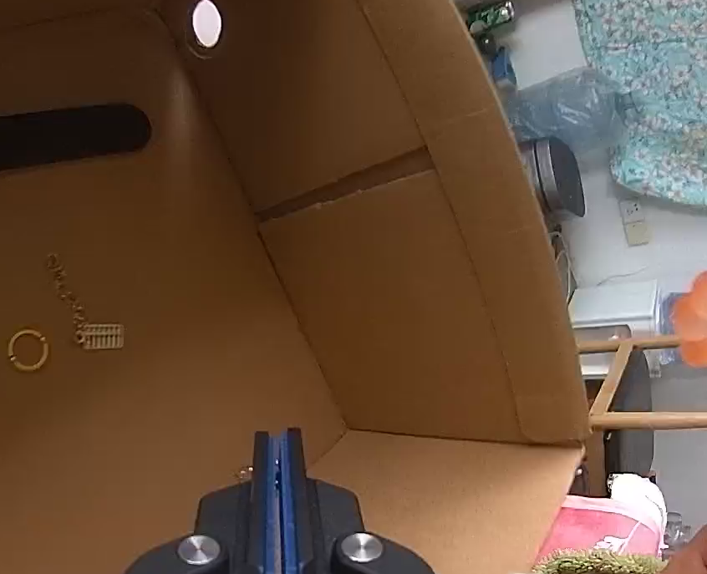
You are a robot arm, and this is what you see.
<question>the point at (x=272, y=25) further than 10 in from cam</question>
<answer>No.</answer>
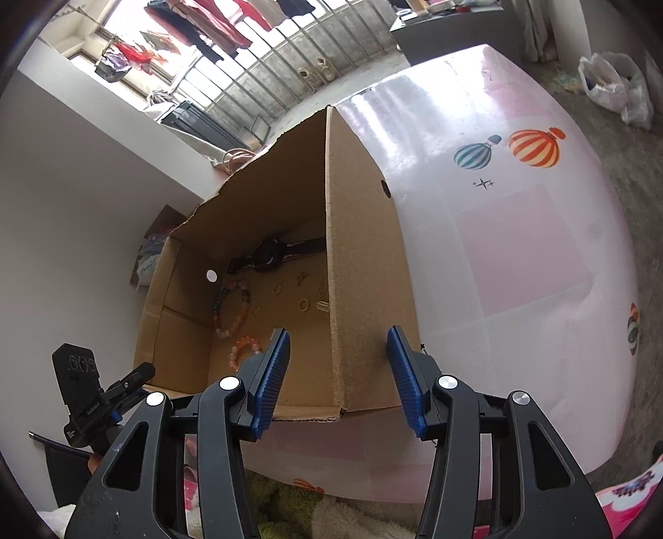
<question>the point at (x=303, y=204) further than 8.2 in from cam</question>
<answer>Yes.</answer>
